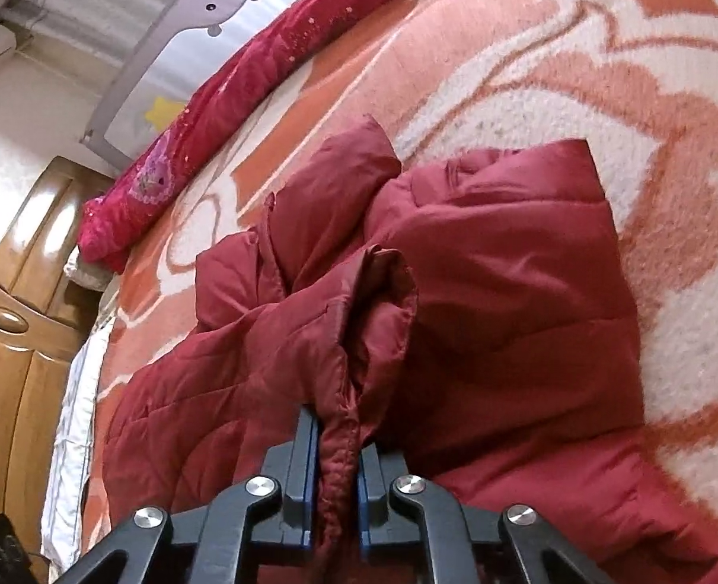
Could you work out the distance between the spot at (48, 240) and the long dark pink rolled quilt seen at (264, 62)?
Looks like 115.0 cm.

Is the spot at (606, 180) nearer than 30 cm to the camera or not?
Yes

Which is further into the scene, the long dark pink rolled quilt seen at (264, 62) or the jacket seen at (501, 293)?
The long dark pink rolled quilt sits farther back.

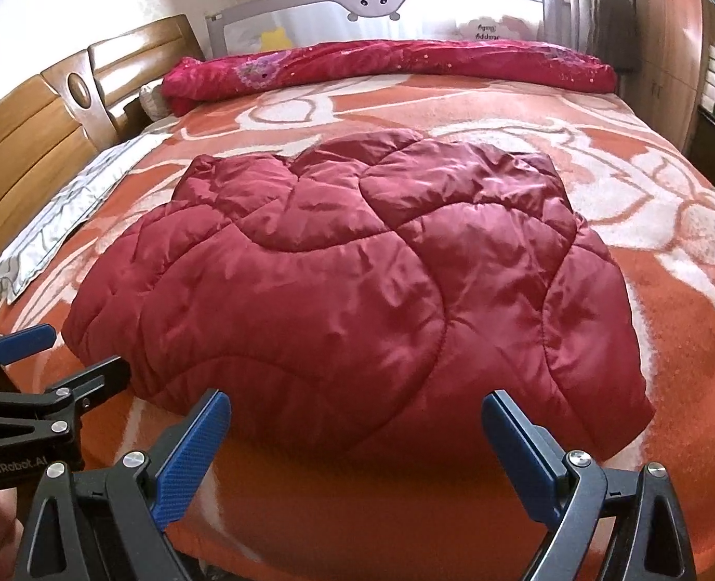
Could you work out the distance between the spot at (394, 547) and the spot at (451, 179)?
Looks like 25.5 cm.

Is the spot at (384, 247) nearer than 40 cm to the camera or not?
Yes

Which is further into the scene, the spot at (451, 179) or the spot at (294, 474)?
The spot at (451, 179) sits farther back.

